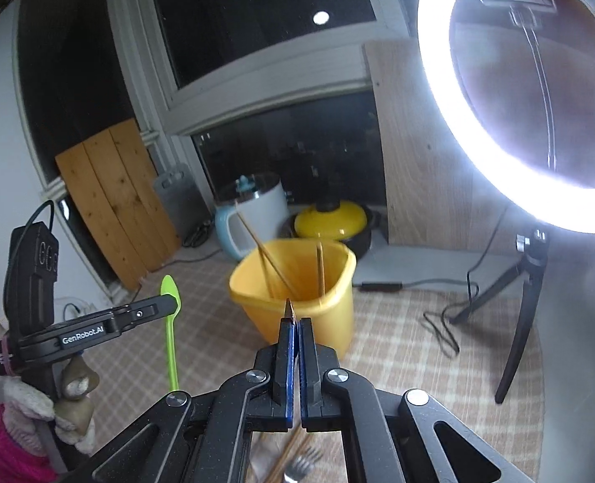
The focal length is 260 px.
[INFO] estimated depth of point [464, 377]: 243 millimeters
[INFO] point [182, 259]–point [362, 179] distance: 539 millimeters
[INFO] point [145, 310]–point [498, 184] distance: 333 millimeters
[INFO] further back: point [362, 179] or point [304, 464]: point [362, 179]
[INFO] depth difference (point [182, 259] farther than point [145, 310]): 512 millimeters
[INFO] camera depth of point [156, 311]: 188 millimeters
